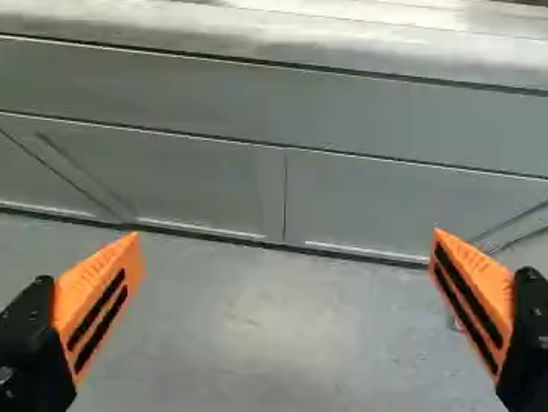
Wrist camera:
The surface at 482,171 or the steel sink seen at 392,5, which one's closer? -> steel sink seen at 392,5
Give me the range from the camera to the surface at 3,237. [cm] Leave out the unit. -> 108.3
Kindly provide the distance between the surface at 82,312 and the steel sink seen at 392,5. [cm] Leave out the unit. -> 31.5
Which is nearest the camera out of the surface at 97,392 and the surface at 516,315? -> surface at 516,315
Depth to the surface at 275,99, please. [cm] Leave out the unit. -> 37.7
